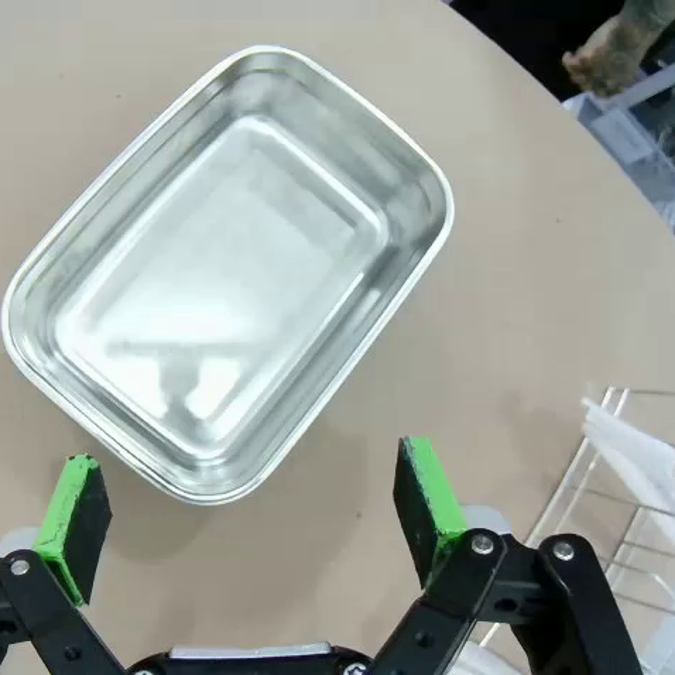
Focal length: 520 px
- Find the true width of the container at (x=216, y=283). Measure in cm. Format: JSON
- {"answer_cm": 12.9}
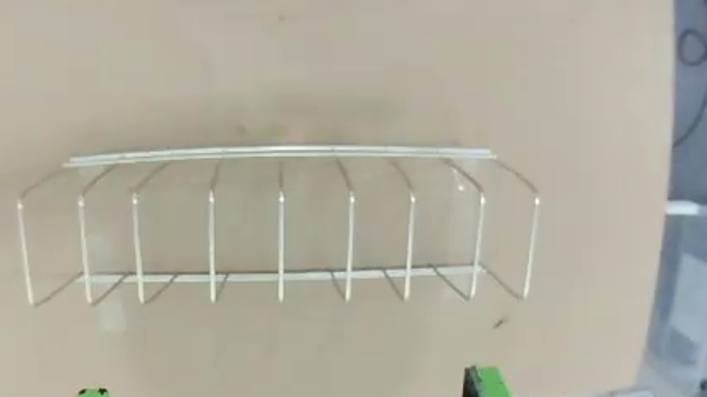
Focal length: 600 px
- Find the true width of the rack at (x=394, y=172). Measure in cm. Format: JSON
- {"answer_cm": 10.9}
